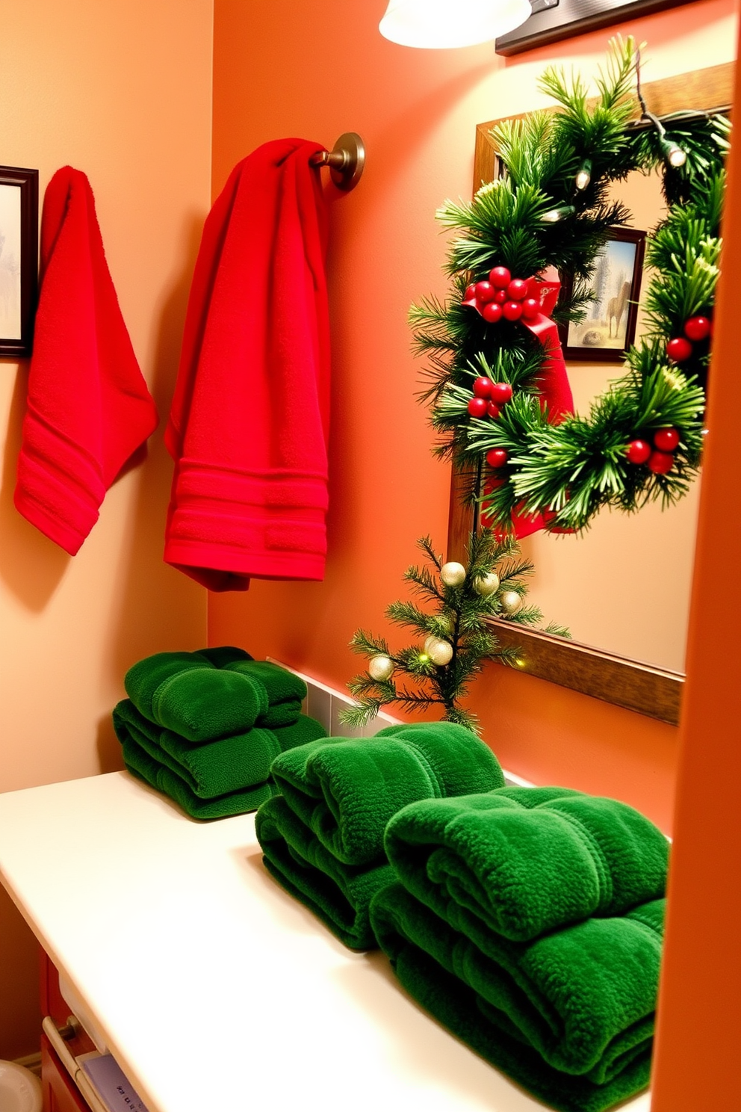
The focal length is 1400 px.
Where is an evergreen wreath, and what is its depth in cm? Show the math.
Pixel: (517, 301)
Edges: (544, 521), (627, 41)
Size in pixels = sqrt((627 - 544)**2 + (521 - 41)**2) = 487 px
Physical size ~ 48.0 cm
Distance = focal length * physical size / size in pixels = 1400 * 48.0 / 487 = 138.0 cm
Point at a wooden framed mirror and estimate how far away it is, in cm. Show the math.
Pixel: (554, 649)
Edges: (581, 690), (643, 84)
Size in pixels = sqrt((643 - 581)**2 + (690 - 84)**2) = 609 px
Physical size ~ 64.8 cm
Distance = focal length * physical size / size in pixels = 1400 * 64.8 / 609 = 149.0 cm
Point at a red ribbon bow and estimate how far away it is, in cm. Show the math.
Pixel: (545, 380)
Edges: (535, 532), (547, 267)
Size in pixels = sqrt((547 - 535)**2 + (532 - 267)**2) = 265 px
Physical size ~ 27.4 cm
Distance = focal length * physical size / size in pixels = 1400 * 27.4 / 265 = 144.8 cm
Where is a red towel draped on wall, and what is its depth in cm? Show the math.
Pixel: (255, 382)
Edges: (238, 590), (275, 143)
Size in pixels = sqrt((275 - 238)**2 + (590 - 143)**2) = 449 px
Physical size ~ 59.7 cm
Distance = focal length * physical size / size in pixels = 1400 * 59.7 / 449 = 186.1 cm
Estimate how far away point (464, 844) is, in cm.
123.5
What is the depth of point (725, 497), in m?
0.825
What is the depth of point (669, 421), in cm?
124.8
